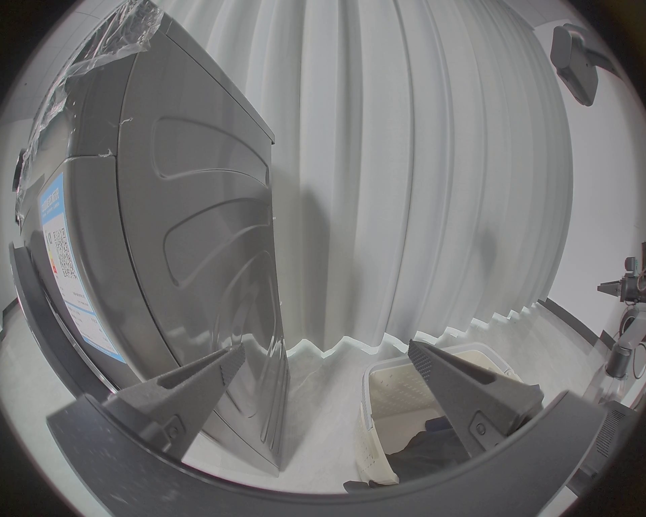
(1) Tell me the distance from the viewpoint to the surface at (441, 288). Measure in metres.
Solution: ~0.723 metres
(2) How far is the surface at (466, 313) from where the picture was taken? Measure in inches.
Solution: ~30.3 inches
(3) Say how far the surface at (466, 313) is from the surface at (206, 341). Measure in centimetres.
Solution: ~112.0 centimetres
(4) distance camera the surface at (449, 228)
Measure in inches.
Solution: ~25.5 inches
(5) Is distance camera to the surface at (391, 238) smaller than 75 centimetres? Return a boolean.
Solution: true
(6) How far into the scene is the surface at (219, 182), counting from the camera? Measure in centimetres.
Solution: ~16.4 centimetres
